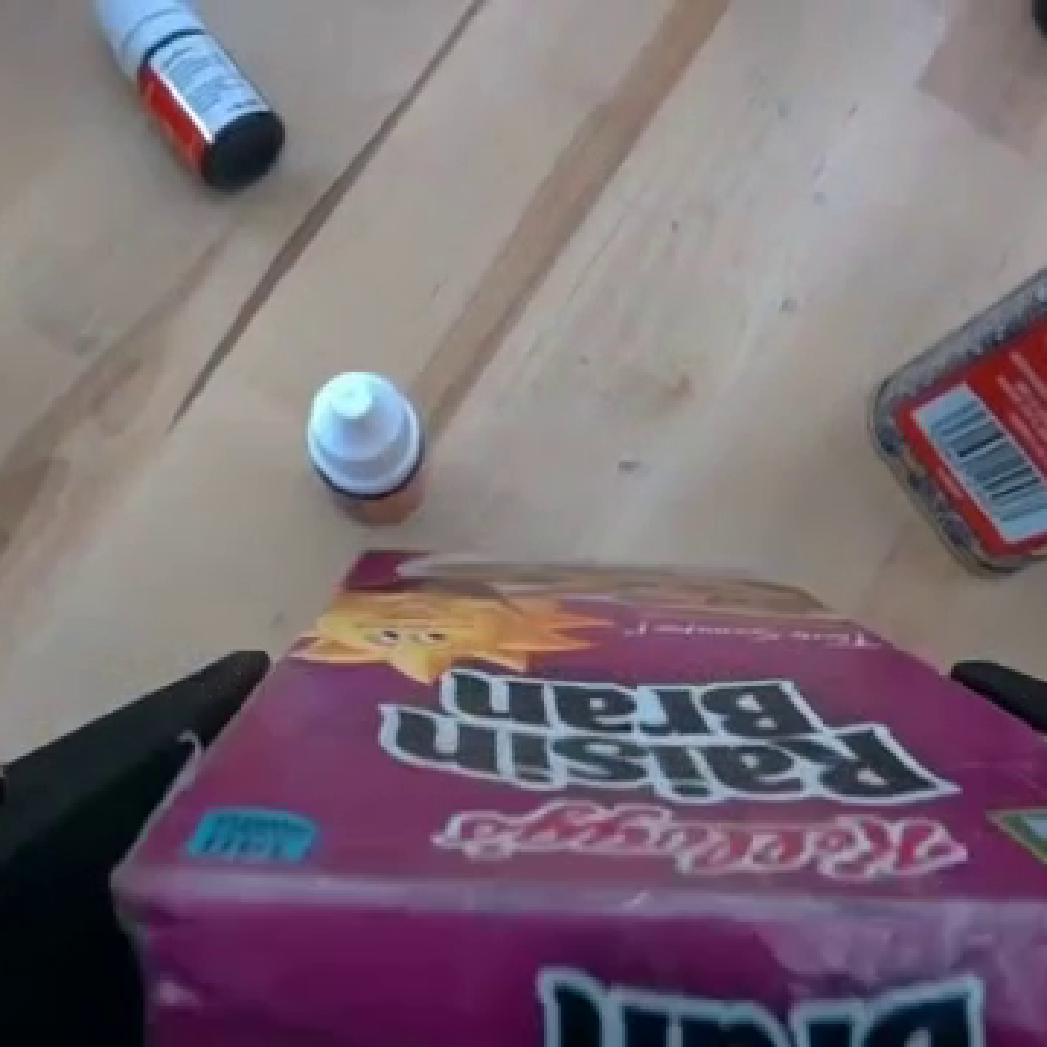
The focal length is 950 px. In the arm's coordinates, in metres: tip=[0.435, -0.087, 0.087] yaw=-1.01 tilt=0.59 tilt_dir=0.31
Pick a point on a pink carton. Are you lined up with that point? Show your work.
Pink carton: pixel (594, 809)
Spot straight below the gripper: (615, 697)
Error right in the image ≈ -0.012 m
Error up in the image ≈ -0.010 m
Image right, in the arm's axes = (cos(yaw), sin(yaw)) = (cos(-1.01), sin(-1.01)) = (0.532, -0.847)
Image up, in the arm's axes = (-sin(yaw), cos(yaw)) = (0.847, 0.532)
Move = error right * image right + error up * image up = -0.012 * (0.532, -0.847) + (-0.010) * (0.847, 0.532) = (-0.015, 0.005) m
New position = tip + move = (0.435, -0.087) + (-0.015, 0.005) = (0.420, -0.082) m
Distance to move = sqrt((-0.015)^2 + 0.005^2) = 0.016 m
Lined up (within 0.02 m)? 0.016 < 0.02, so yes
